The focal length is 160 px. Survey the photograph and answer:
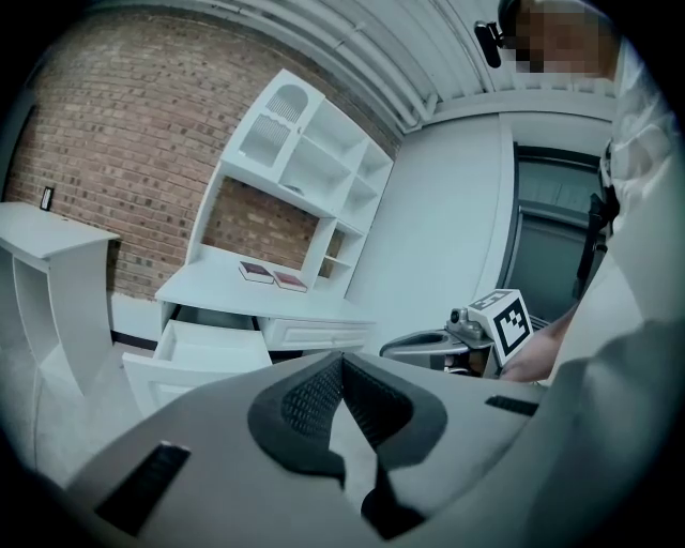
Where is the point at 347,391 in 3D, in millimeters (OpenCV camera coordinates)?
(4, 78, 94)

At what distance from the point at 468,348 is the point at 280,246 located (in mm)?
1212

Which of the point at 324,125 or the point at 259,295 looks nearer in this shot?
the point at 259,295

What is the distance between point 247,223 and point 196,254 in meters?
0.385

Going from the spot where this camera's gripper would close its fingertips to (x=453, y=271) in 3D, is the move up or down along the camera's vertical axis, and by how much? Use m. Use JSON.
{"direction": "up", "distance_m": 0.068}

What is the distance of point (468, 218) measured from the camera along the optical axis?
949 mm

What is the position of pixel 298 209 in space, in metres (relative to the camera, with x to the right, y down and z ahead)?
(-0.331, -0.487, 1.156)

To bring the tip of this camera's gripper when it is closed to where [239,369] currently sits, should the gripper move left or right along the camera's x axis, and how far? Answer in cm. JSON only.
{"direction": "left", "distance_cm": 36.1}

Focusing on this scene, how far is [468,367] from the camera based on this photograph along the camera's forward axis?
0.511 ft

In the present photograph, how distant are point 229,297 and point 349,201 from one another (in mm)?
1144

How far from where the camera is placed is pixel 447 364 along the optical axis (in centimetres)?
15.9

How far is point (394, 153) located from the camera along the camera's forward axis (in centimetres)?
154.3

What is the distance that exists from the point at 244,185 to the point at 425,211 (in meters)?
1.353

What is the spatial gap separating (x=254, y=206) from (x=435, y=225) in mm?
1313

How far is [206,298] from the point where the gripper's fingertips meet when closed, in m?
0.560

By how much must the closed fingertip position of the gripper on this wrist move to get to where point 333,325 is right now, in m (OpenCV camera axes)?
(-0.049, 0.198, 0.642)

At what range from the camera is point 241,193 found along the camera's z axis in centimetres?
89.9

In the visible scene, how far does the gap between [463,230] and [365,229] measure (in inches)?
28.29

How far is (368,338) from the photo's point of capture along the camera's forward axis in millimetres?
966

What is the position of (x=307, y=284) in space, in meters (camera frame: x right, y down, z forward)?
(-0.232, 0.073, 1.085)

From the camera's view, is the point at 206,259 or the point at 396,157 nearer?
the point at 206,259

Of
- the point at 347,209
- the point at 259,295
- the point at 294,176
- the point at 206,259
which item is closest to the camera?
the point at 259,295

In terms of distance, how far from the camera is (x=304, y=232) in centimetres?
124.2

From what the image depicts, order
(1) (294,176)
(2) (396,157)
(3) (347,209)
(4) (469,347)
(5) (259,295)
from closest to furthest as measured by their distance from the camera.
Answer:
(4) (469,347) < (5) (259,295) < (1) (294,176) < (3) (347,209) < (2) (396,157)

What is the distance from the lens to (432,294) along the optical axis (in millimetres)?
1024

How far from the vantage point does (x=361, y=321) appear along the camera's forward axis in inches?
34.22

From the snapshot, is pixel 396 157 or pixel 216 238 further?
pixel 396 157
